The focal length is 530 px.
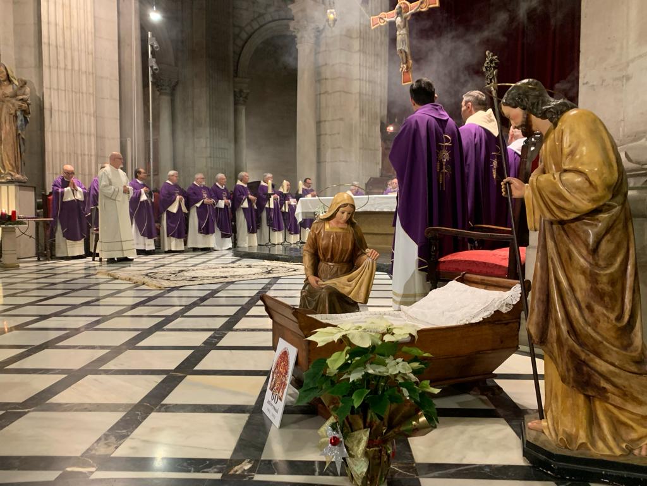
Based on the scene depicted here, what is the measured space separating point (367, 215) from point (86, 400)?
23.3 feet

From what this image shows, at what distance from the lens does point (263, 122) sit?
76.9ft

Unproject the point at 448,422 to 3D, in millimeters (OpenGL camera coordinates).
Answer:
(581, -834, -2490)

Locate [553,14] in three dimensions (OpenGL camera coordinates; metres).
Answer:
(4.05, 4.03, -9.43)

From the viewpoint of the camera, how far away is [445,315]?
2975 millimetres

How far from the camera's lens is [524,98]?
6.99 ft

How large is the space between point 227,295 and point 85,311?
5.31ft

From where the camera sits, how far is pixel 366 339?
1.76 meters

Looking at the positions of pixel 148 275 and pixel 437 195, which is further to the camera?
pixel 148 275

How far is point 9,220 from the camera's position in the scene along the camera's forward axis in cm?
927

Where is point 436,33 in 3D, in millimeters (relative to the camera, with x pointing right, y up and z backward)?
(2590, 4796, -12281)

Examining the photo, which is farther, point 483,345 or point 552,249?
point 483,345

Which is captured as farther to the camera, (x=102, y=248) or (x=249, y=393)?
(x=102, y=248)

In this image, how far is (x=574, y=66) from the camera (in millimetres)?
9219

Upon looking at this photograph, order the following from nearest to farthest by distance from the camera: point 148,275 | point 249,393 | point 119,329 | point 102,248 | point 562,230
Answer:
point 562,230 < point 249,393 < point 119,329 < point 148,275 < point 102,248

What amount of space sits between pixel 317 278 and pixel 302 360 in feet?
3.32

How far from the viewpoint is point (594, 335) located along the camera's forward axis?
188 centimetres

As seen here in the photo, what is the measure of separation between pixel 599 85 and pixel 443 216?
192cm

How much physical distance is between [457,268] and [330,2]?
39.6ft

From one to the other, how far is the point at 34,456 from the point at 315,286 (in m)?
1.75

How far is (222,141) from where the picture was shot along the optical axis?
19.7 meters

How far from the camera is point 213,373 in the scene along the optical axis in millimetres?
3299

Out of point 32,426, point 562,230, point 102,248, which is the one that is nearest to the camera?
point 562,230
